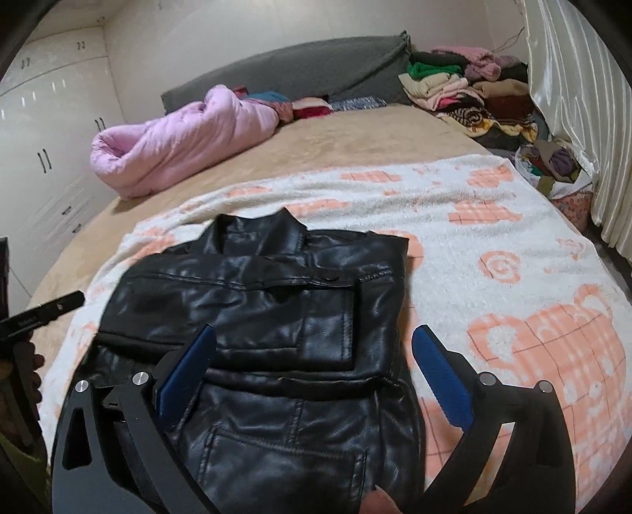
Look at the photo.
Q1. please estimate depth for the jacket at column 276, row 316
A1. About 22.7 cm

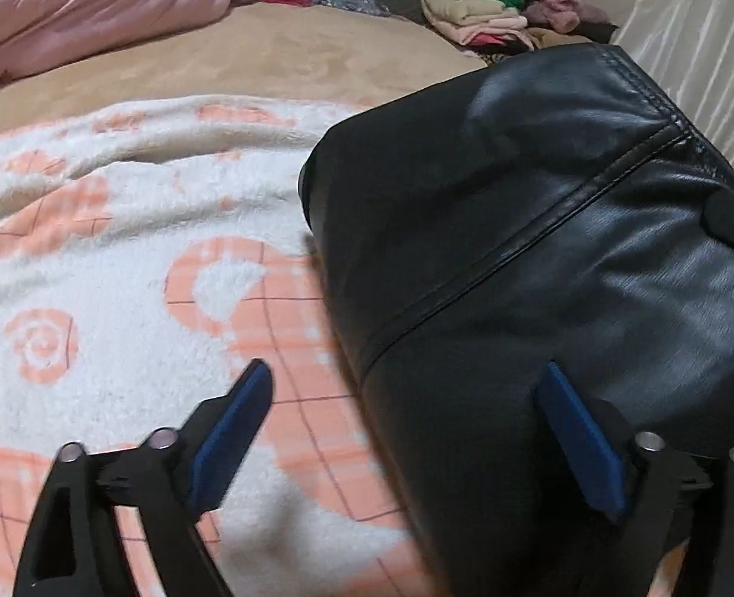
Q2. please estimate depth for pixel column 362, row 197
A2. About 18.4 cm

